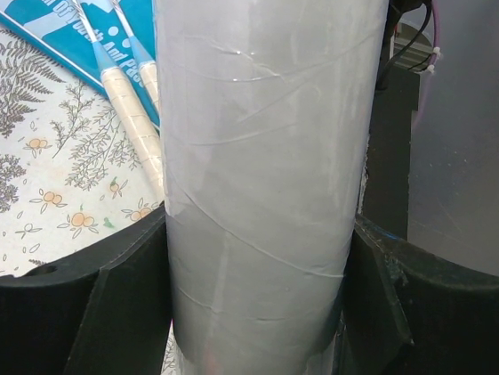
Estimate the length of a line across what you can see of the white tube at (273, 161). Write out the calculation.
Actual size ≈ 5.2 cm
Edges: (165, 161), (362, 161)
Size in the image = 362 - 165 = 197 px
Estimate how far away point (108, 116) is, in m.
0.371
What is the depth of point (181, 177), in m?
0.089
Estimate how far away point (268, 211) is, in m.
0.082
